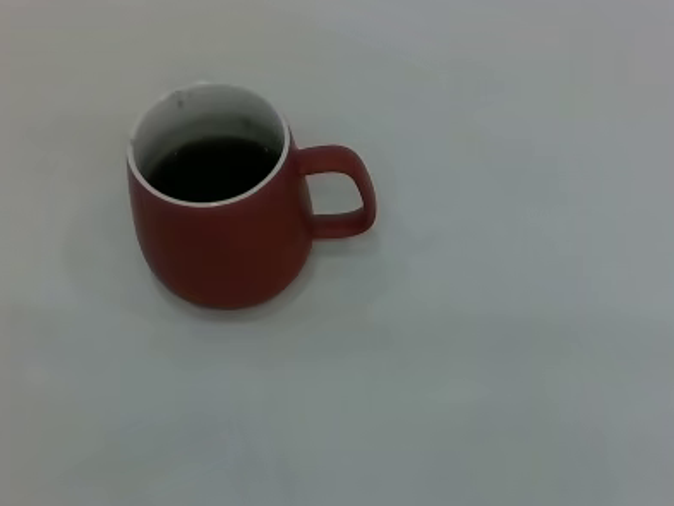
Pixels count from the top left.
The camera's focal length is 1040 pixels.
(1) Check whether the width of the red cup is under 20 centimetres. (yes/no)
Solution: Yes.
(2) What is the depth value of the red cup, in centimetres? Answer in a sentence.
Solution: I'd say 50.7 centimetres.
